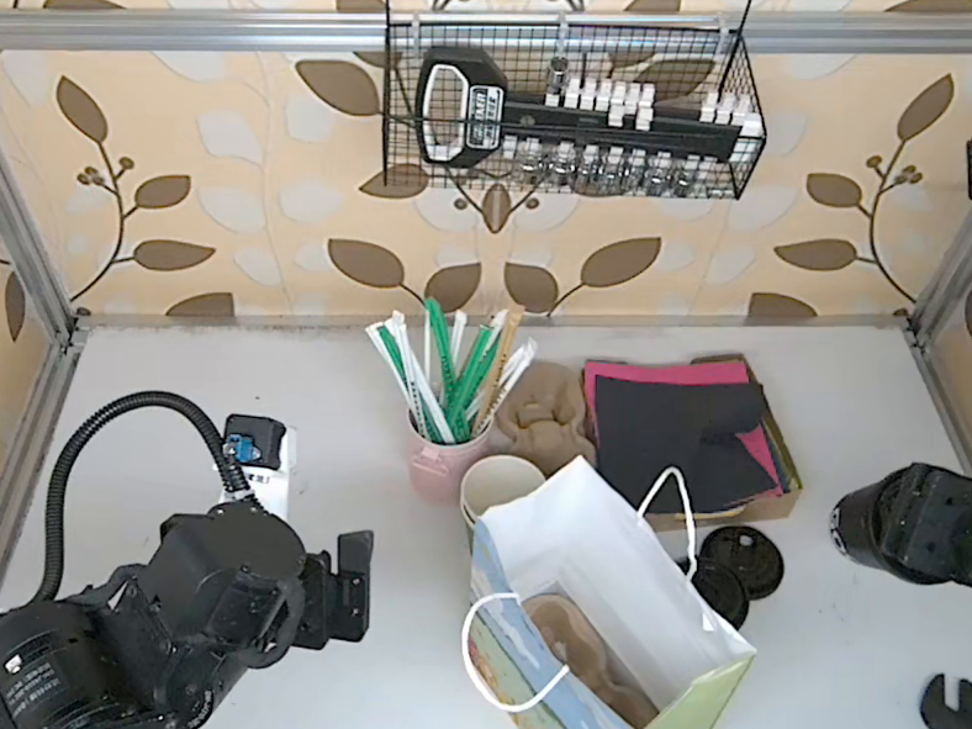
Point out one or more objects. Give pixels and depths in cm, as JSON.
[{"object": "brown pulp cup carrier", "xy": [576, 640], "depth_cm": 90.5}, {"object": "green white paper bag", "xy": [614, 659], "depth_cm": 87.6}, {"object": "black tool in basket", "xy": [464, 111], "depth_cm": 85.7}, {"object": "cup of wrapped straws", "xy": [449, 376], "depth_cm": 99.1}, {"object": "stack of coloured napkins", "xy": [670, 437], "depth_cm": 101.9}, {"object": "brown pulp cup carriers", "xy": [545, 424], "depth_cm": 104.8}]
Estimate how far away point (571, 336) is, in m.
1.218
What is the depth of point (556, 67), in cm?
81.2
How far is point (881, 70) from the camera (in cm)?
97.3
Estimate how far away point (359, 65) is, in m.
0.979
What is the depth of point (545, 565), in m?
0.884
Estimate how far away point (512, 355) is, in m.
0.952
